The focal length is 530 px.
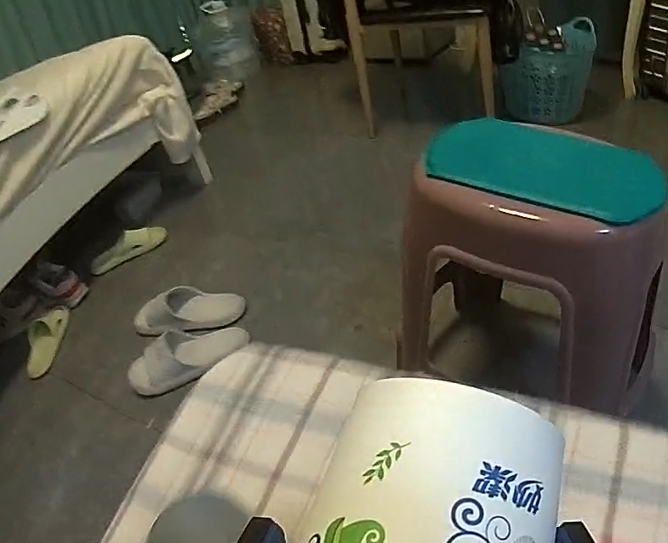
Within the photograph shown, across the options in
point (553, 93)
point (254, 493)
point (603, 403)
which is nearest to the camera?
point (254, 493)

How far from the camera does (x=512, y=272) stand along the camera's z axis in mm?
588

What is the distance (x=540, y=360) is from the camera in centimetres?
95.9

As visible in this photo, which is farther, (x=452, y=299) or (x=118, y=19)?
(x=118, y=19)

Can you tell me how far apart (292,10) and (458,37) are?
2.730 ft

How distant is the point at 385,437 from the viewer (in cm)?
10.1

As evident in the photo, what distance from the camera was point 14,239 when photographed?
1.203 metres

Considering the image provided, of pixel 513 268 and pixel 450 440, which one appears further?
pixel 513 268

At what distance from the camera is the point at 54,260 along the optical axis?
1.524 metres

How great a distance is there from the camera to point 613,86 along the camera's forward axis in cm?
191.7

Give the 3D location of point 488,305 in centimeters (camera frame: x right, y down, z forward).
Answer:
(32.8, 6.7, 108.5)

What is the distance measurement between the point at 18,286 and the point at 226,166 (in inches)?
32.87

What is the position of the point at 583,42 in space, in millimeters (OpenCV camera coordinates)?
(789, -832, 1533)

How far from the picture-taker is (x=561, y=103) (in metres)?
1.609

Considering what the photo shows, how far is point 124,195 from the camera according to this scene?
1.742 metres

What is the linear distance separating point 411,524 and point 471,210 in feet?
1.791

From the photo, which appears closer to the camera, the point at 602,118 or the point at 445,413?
the point at 445,413

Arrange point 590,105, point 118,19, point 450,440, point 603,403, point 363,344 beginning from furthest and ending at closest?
1. point 118,19
2. point 590,105
3. point 363,344
4. point 603,403
5. point 450,440

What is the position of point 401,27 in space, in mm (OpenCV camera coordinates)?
(176, -774, 1515)

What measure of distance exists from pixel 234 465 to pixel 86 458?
34.27 inches

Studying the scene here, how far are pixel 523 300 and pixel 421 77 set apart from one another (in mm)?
1473

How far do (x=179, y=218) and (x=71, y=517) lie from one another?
3.289 ft

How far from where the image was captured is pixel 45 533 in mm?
892
